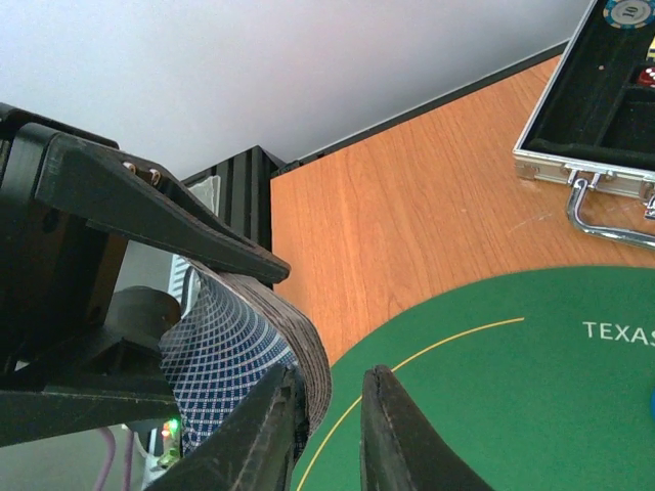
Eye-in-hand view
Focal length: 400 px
**Question:** Can you tell how far the point at (470,206) is from the camera? Roughly is fine.
**Answer:** 14 inches

**Question:** depth check: the point at (194,87) beyond the point at (508,324)? Reply YES or NO.
**Answer:** YES

**Question:** Could you estimate how much farther the point at (424,96) is from the camera than the point at (48,174)? Roughly is fine.
**Answer:** 15 inches

